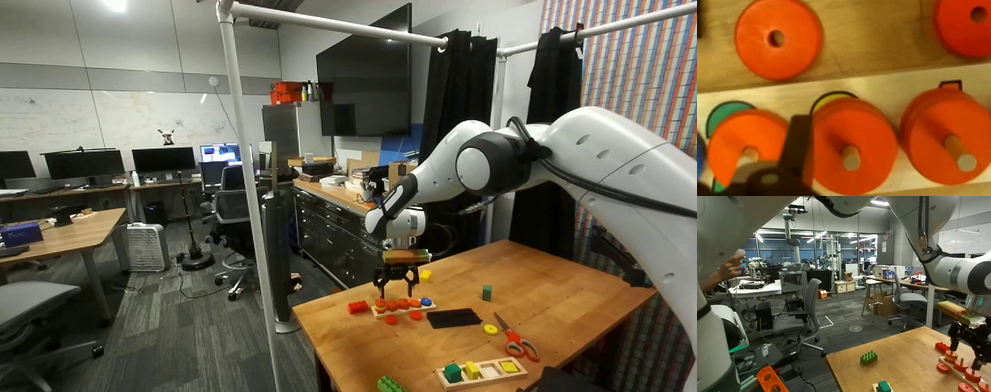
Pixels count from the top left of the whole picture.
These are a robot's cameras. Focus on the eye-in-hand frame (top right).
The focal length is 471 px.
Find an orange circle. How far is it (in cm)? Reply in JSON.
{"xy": [938, 119], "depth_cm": 19.0}
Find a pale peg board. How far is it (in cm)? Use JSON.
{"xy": [884, 87], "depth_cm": 20.5}
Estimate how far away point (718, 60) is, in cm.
21.2
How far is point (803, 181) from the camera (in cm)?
12.7
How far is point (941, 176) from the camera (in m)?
0.193
